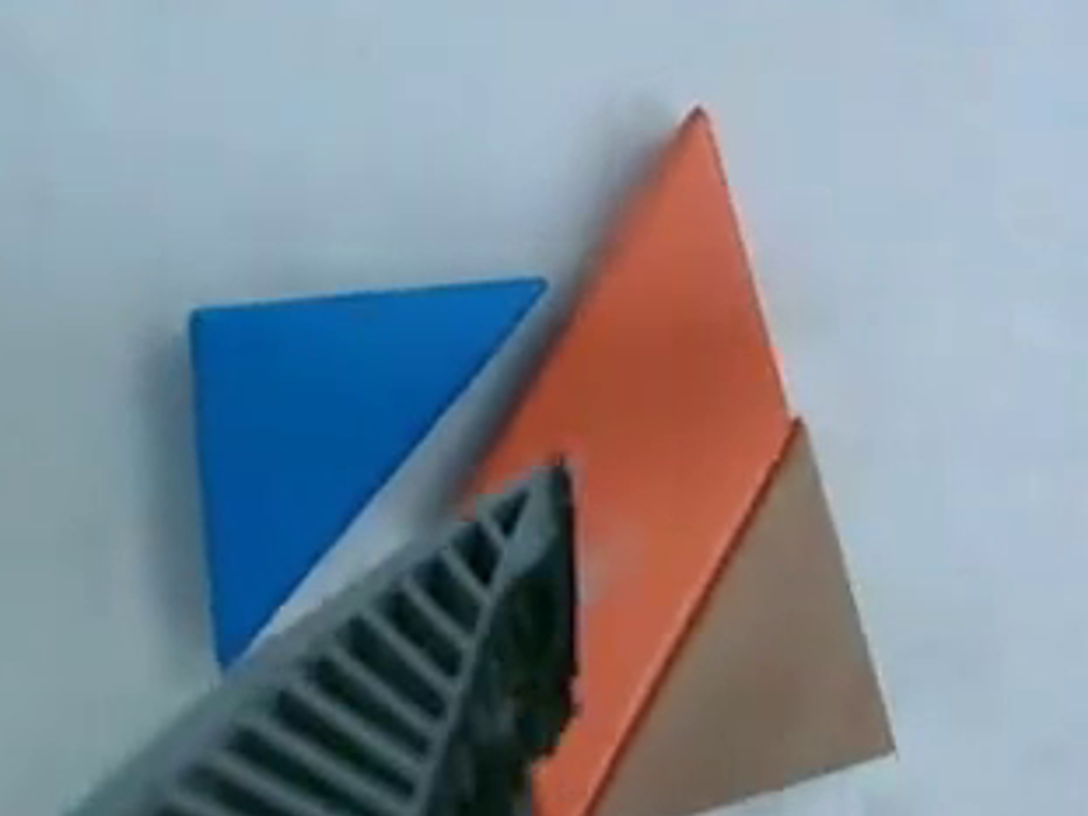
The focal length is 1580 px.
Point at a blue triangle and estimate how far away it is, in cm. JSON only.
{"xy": [309, 418], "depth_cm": 14.6}
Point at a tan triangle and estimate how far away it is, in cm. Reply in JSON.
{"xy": [757, 702], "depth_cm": 15.0}
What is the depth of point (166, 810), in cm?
8.9
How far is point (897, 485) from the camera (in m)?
0.163
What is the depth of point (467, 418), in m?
0.156
